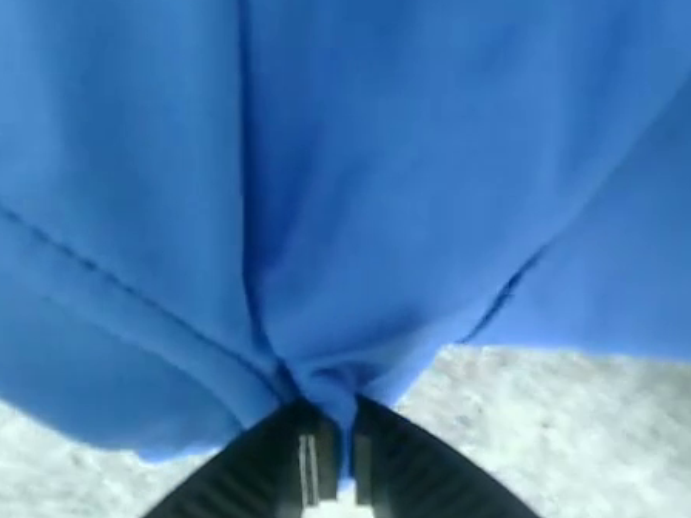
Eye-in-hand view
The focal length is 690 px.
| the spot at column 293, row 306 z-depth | 12.6 centimeters |
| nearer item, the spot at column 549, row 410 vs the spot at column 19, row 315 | the spot at column 19, row 315 |
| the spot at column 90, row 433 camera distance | 12.8 centimeters |
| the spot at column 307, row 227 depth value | 12.5 centimeters |
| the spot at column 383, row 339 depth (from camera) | 13.0 centimeters |
